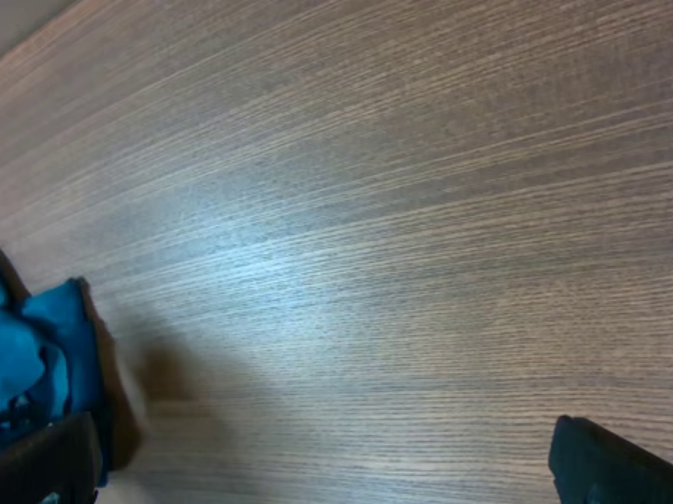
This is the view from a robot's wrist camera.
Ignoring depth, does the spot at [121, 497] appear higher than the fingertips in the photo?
No.
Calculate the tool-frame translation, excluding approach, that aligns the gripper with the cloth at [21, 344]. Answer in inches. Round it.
The in-plane displacement from the gripper axis to the cloth at [21, 344] amounts to 10 in to the left and 6 in down.
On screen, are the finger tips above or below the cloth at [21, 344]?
The finger tips appear below the cloth at [21, 344] in the frame.
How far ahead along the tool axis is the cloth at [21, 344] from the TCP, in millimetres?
Depth-wise, along the approach, the cloth at [21, 344] lies in front of the fingers by 247 mm.
